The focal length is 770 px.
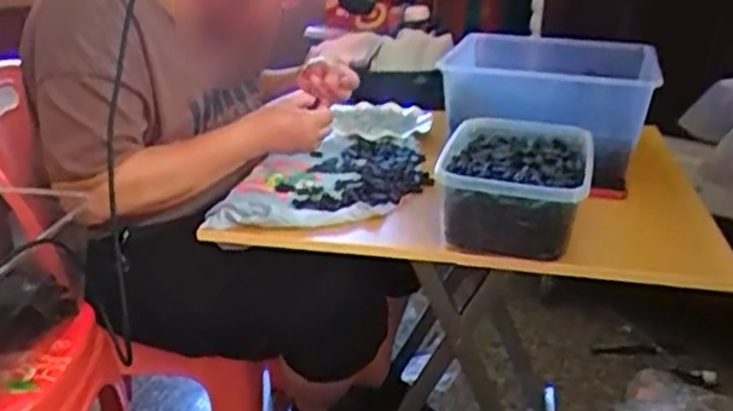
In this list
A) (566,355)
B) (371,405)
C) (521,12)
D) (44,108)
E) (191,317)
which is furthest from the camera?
(521,12)

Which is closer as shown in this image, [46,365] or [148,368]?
[46,365]

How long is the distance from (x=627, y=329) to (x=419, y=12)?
1.10 metres

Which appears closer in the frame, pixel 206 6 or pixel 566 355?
pixel 206 6

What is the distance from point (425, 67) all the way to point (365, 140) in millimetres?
757

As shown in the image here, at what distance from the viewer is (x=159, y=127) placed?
3.209 ft

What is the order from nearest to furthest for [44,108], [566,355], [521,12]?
[44,108] < [566,355] < [521,12]

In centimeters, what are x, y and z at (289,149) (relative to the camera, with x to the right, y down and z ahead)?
(-10.7, -7.8, 106.9)

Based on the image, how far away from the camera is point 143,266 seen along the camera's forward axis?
1034 millimetres

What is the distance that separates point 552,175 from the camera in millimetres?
834

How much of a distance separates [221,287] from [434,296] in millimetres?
281

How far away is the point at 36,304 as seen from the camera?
2.837 ft

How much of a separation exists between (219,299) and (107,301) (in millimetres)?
142

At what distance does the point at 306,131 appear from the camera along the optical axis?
41.15 inches

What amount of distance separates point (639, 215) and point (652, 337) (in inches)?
24.69

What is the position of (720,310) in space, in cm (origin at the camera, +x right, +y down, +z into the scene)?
(60.0, 17.7, 130.6)

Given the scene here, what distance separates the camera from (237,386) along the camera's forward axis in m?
1.12

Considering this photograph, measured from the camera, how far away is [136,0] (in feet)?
3.12

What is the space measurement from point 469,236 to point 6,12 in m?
1.83

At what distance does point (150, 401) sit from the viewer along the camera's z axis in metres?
1.41

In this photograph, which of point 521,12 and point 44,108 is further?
point 521,12

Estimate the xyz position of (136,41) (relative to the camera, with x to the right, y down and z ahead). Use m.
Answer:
(-0.282, -0.201, 0.943)

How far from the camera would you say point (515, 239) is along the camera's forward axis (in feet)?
2.64
